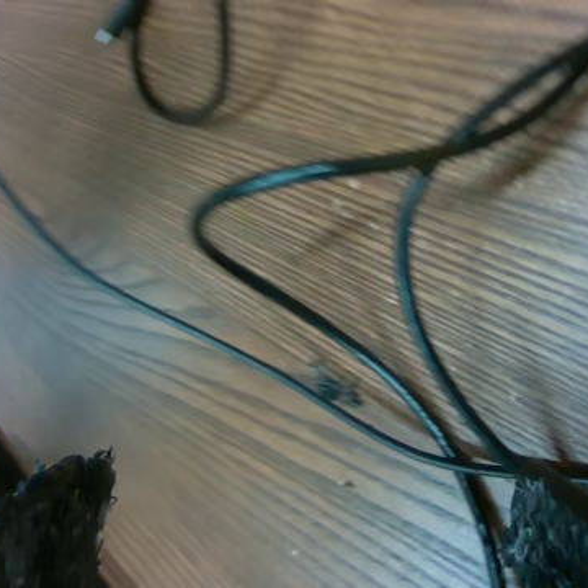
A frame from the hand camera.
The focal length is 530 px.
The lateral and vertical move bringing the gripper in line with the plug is 123 millimeters to the left and 81 millimeters up.
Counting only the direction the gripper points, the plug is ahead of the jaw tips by 270 millimeters.
